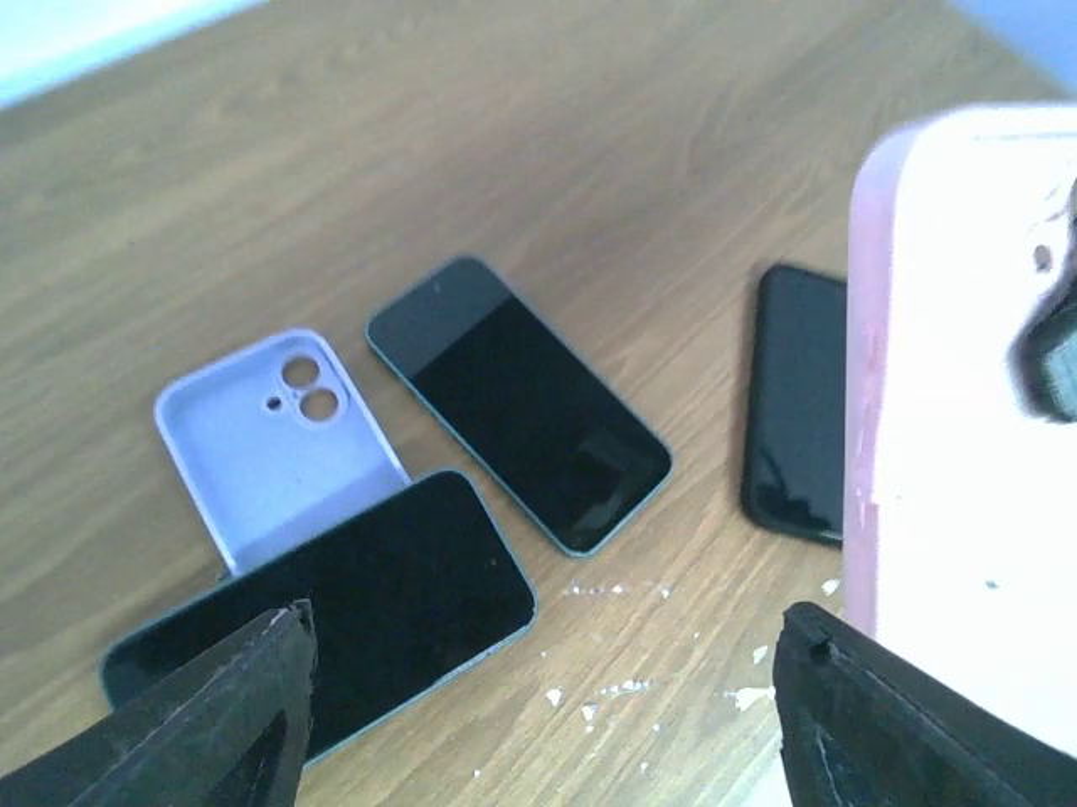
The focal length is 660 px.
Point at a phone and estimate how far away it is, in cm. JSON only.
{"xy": [569, 453], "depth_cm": 29.8}
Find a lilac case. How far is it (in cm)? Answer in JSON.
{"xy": [271, 474], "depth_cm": 27.3}
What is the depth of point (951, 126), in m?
0.10
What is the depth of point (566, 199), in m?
0.36
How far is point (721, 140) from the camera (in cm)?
40.4
